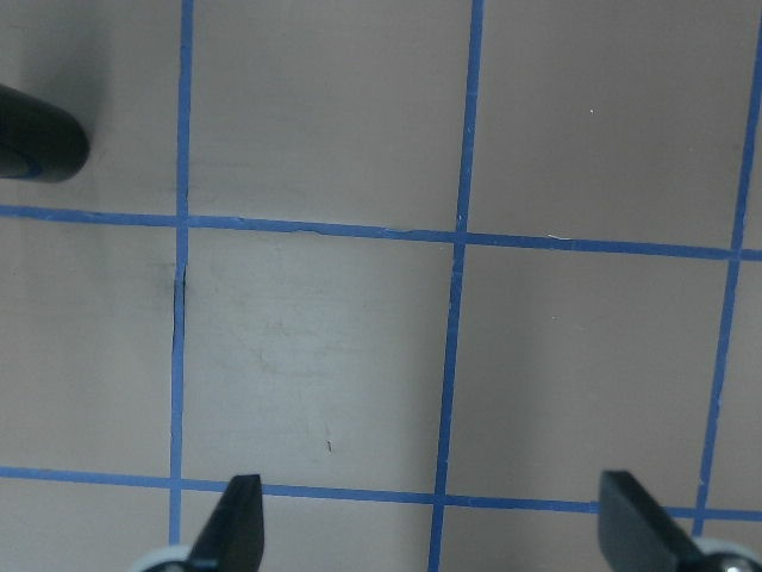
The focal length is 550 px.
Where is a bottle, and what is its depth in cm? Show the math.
Location: (43, 142)
Edges: (44, 103), (44, 181)
Apparent size = 181 - 103 = 78 px
Actual size ≈ 6.1 cm
Depth = focal length · actual size / apparent size = 550 · 6.1 / 78 = 43.0 cm
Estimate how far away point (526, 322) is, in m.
0.48
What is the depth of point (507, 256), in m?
0.48
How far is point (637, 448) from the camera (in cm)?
49.7
